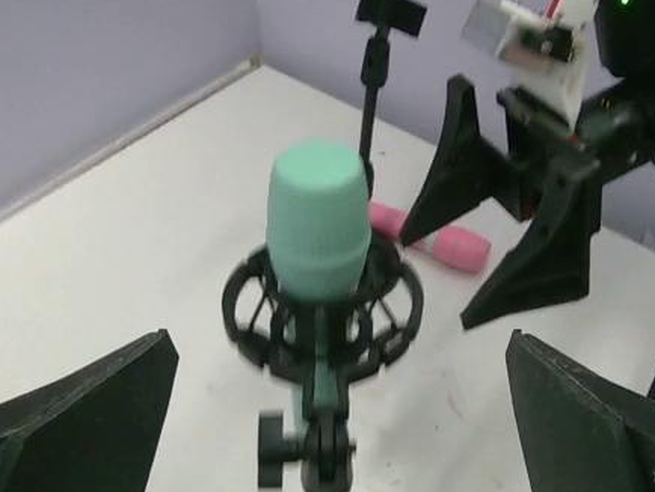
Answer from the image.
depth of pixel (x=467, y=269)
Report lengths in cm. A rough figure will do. 67 cm
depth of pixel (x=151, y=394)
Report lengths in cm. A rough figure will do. 14 cm
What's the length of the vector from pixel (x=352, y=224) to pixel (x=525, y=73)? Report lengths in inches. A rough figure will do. 6 in
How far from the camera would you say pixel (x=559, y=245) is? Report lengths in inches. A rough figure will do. 13 in
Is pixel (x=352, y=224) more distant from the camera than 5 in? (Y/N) Y
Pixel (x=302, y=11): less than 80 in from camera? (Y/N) Y
